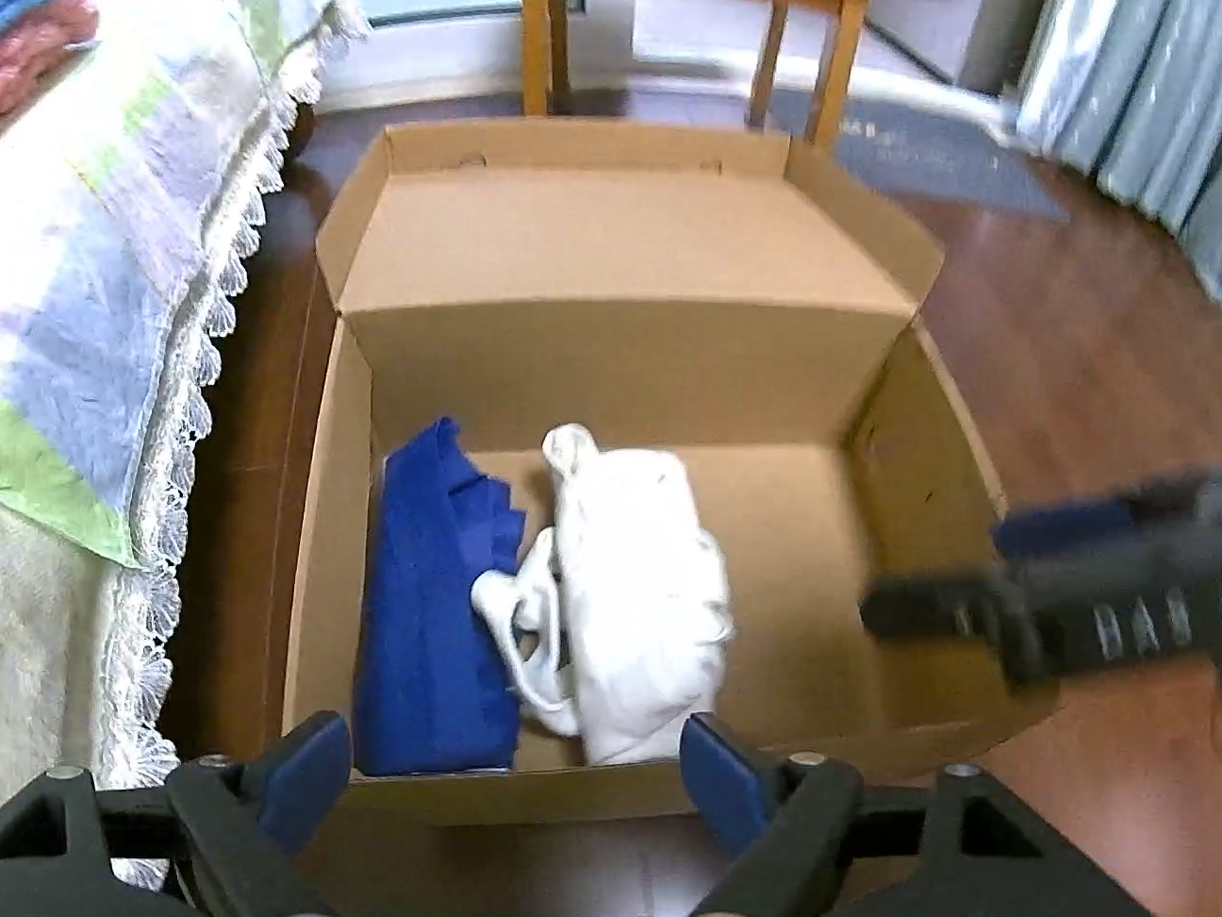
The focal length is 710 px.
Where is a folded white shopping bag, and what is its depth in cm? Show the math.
Position in the image: (638, 596)
Edge pixels: (525, 558), (725, 655)
Span in pixels = √((725 - 525)² + (655 - 558)²) = 222 px
Physical span ≈ 10.9 cm
Distance from the camera = focal length · physical span / span in pixels = 710 · 10.9 / 222 = 34.9 cm
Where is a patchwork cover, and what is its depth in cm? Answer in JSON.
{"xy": [74, 276], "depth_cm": 33.5}
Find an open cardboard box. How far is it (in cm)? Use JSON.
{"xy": [933, 532], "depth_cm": 34.2}
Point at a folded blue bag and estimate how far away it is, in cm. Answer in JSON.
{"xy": [432, 616], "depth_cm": 33.8}
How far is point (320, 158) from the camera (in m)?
1.102
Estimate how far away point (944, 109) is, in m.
1.333
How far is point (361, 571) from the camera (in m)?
0.319
